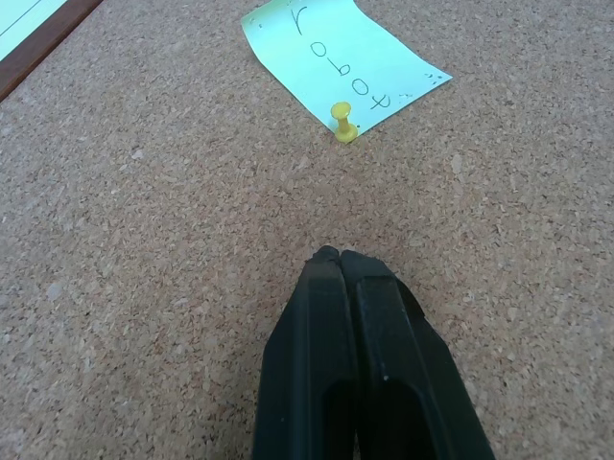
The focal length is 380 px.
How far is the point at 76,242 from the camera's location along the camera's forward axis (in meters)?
0.119

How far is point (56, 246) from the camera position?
0.391ft

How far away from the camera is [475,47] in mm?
150

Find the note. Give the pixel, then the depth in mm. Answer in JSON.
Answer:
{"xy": [336, 59], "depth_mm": 154}

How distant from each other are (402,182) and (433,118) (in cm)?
3.1

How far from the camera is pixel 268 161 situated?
0.129 m

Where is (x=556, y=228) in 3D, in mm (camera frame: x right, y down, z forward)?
(71, -1, 106)

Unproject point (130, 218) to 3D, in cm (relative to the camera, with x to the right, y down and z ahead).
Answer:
(-5.7, -0.5, 12.2)

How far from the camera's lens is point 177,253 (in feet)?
0.373

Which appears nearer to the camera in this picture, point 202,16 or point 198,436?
point 198,436

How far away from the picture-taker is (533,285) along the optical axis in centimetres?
9.9

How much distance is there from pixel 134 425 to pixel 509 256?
106 mm

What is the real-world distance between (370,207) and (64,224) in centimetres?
10.0

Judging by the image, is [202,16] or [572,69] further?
[202,16]

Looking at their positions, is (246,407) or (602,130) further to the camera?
(602,130)

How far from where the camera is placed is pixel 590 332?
9.1cm

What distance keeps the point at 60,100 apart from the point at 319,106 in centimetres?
11.1

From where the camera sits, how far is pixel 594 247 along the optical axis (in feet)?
0.336
